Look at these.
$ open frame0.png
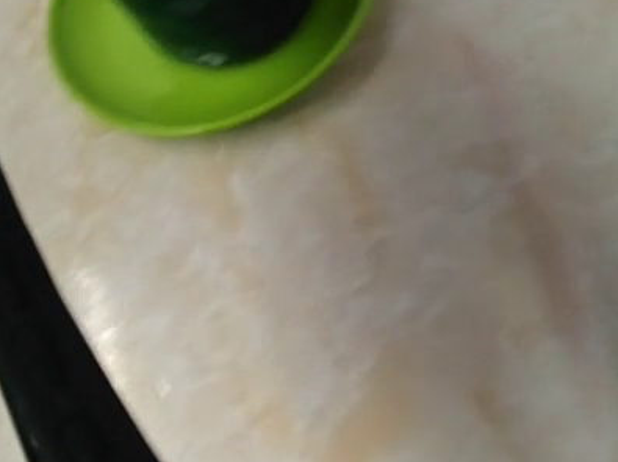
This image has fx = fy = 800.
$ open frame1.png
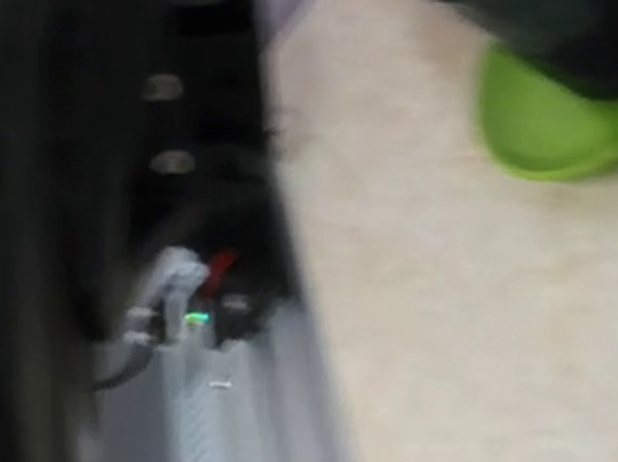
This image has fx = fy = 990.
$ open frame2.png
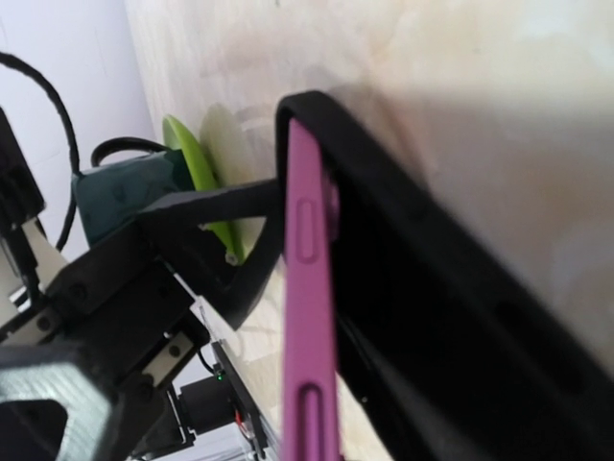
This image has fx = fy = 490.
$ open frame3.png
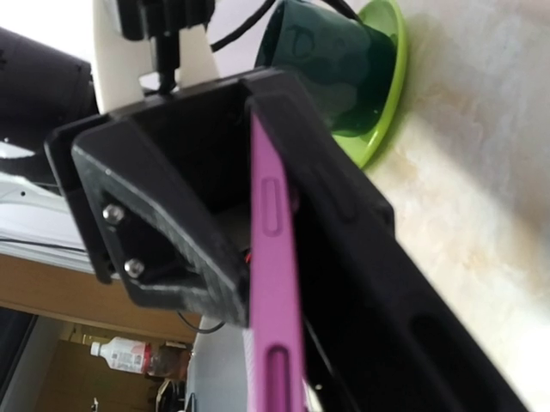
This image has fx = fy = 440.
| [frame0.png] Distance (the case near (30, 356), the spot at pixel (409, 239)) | 20.4 centimeters |
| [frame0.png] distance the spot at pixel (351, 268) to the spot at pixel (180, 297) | 6.6 centimeters |
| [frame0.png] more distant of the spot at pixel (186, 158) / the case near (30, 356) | The spot at pixel (186, 158) |
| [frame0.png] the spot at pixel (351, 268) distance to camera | 28.9 centimeters |
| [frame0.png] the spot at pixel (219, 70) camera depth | 33.0 centimeters |
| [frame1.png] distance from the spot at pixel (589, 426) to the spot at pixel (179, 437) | 29.9 centimeters |
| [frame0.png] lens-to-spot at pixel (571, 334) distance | 26.3 centimeters |
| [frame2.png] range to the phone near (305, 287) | 7.6 centimeters |
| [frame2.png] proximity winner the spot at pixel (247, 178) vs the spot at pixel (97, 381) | The spot at pixel (97, 381) |
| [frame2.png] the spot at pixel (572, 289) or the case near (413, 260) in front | The spot at pixel (572, 289) |
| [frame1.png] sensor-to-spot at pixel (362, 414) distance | 44.2 centimeters |
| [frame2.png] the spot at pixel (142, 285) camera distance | 20.7 centimeters |
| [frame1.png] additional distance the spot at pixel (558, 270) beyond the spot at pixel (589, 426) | 5.0 centimeters |
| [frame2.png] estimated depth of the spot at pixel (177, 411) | 53.4 centimeters |
